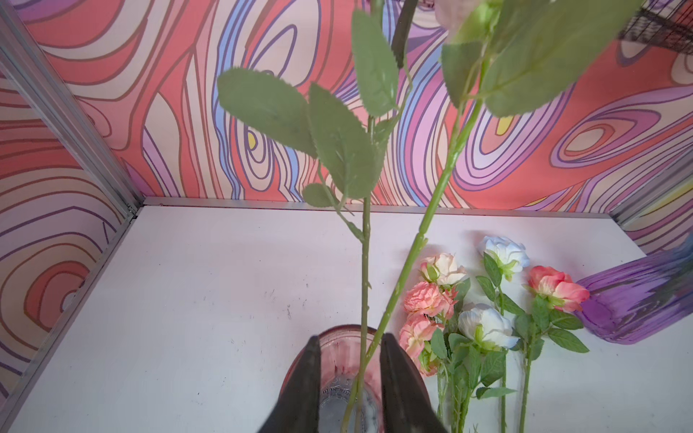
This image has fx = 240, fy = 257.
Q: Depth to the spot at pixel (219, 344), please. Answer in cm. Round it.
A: 35
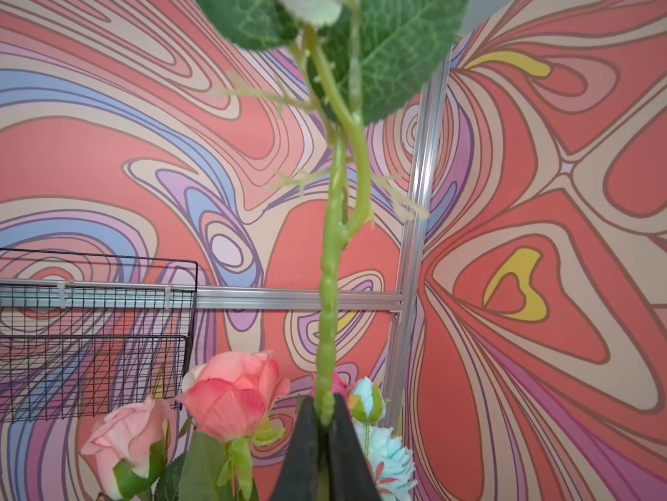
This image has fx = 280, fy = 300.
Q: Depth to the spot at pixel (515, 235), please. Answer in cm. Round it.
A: 42
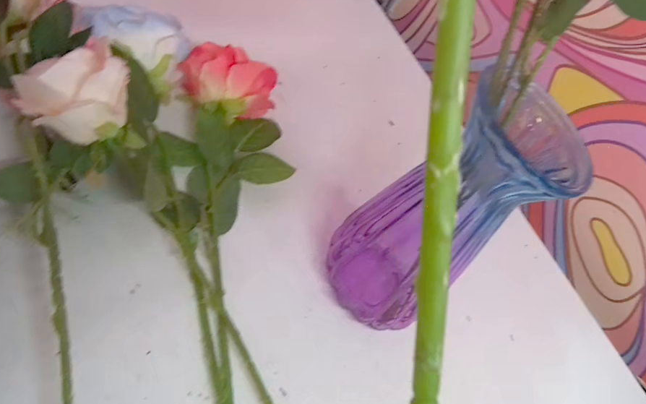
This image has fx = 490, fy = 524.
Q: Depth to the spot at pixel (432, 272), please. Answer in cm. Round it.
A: 7
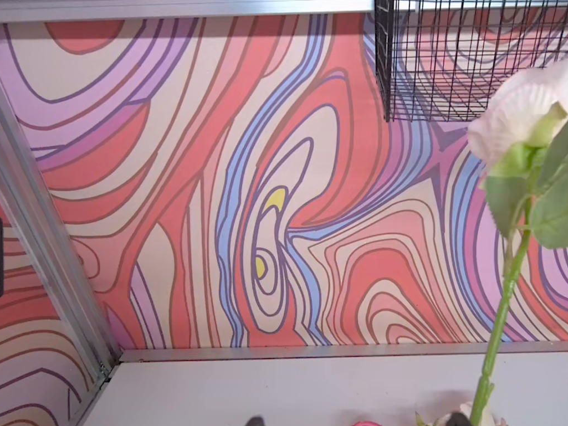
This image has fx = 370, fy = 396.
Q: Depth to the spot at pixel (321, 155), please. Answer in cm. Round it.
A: 48
